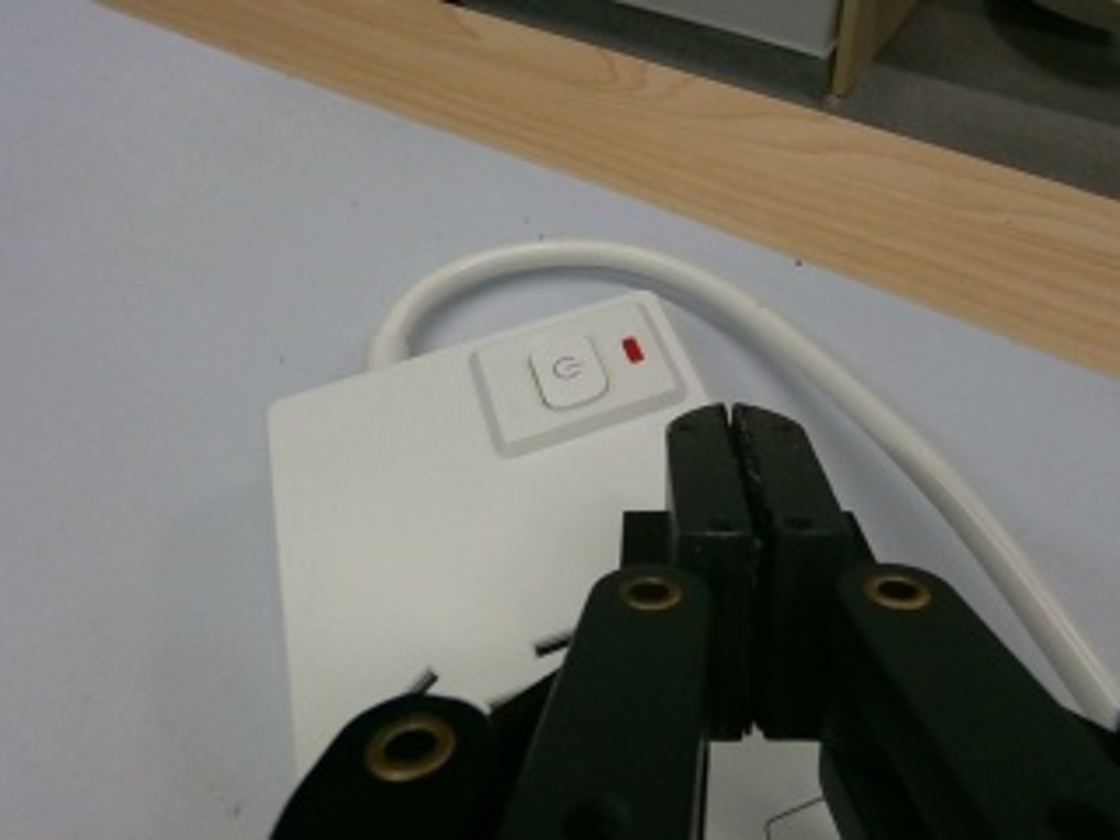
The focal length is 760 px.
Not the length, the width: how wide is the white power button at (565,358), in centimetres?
1.3 centimeters

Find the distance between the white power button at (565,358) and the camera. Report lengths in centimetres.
15.5 centimeters

